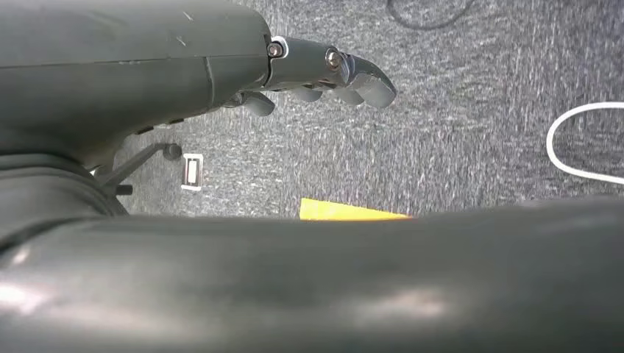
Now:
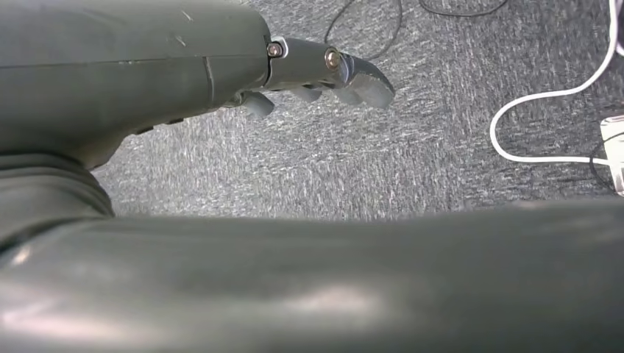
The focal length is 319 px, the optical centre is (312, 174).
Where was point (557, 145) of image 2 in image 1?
[621, 165]
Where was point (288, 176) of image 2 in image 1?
[320, 137]
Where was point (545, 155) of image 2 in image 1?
[604, 173]
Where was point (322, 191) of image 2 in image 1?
[351, 159]
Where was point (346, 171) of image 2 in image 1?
[380, 144]
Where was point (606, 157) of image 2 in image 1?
out of view
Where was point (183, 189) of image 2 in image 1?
[216, 128]
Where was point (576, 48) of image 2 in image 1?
out of view
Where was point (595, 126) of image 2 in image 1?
out of view
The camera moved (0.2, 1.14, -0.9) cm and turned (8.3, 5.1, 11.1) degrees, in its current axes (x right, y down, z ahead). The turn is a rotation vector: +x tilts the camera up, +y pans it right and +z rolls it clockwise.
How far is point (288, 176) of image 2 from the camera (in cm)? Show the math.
Match in image 1: (320, 137)
Lens distortion: small
Corrected for the turn = (320, 137) rotated by (-8.3, -5.1, -11.1) degrees = (289, 185)
Disparity in y = 185 - 176 = 9 px, too small to triangulate
Estimated depth ≈ 46.3 cm
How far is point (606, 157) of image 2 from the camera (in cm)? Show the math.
Match in image 1: out of view, so can't triangulate
Estimated depth ≈ 28.4 cm
